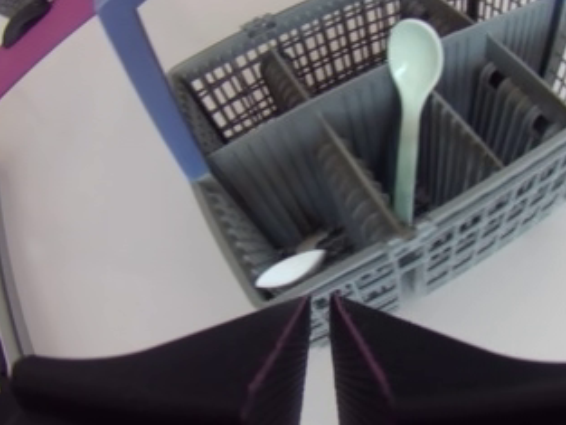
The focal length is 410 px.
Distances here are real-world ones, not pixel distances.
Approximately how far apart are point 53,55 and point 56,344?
17.80 inches

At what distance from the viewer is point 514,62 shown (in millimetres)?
176

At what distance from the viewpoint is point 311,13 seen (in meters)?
0.224

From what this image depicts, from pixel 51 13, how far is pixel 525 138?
2.622 feet

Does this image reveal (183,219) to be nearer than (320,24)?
No

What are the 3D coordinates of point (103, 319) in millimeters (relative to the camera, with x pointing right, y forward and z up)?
(-142, 295, -84)

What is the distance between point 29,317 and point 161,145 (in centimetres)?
20.5

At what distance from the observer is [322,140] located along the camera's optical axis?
197mm

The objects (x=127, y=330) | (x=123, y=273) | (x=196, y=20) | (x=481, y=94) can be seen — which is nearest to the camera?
(x=481, y=94)

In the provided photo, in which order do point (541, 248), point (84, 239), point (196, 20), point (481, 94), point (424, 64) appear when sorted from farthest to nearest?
point (196, 20), point (84, 239), point (541, 248), point (481, 94), point (424, 64)

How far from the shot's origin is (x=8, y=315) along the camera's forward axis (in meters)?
0.301

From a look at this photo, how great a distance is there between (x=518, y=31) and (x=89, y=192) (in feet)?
1.217

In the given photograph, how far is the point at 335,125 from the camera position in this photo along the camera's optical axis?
196 millimetres

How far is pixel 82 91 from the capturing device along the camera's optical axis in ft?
1.476

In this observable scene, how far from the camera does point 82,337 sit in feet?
0.966

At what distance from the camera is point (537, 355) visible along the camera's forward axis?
0.655 feet

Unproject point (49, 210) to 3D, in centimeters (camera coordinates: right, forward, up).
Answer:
(-23.8, 37.1, 0.0)

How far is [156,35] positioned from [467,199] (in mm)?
436

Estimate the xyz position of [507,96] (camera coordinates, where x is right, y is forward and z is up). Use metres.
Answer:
(0.116, 0.186, 0.060)

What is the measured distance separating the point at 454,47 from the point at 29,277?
1.298 feet

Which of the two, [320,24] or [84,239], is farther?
[84,239]

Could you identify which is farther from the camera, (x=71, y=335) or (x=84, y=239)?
(x=84, y=239)

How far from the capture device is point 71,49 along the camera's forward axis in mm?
519
